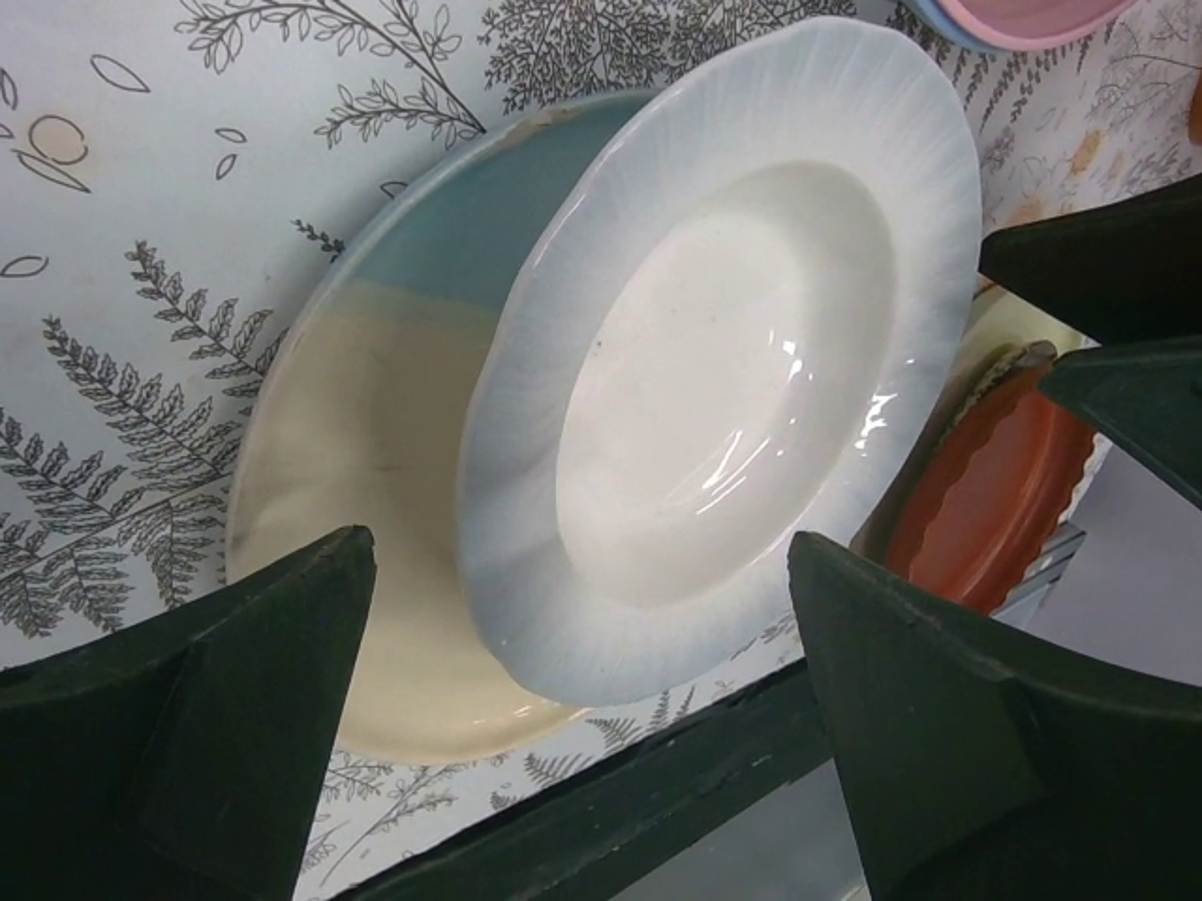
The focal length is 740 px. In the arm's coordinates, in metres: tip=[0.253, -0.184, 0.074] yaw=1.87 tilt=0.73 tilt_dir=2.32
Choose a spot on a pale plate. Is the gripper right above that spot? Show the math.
Pale plate: at (357, 427)
Going straight down, the gripper lands at: (537, 511)
Offset right in the image: about -0.021 m
Offset up in the image: about 0.010 m
Image right, in the arm's axes = (cos(yaw), sin(yaw)) = (cos(1.87), sin(1.87)) = (-0.295, 0.956)
Image up, in the arm's axes = (-sin(yaw), cos(yaw)) = (-0.956, -0.295)
Move = offset right * image right + offset up * image up = -0.021 * (-0.295, 0.956) + 0.010 * (-0.956, -0.295) = (-0.003, -0.023) m
Target = tip + move = (0.253, -0.184) + (-0.003, -0.023) = (0.250, -0.207) m
Length of the move = sqrt((-0.003)^2 + (-0.023)^2) = 0.023 m
Lined up (within 0.02 m)? 0.023 >= 0.02, so no
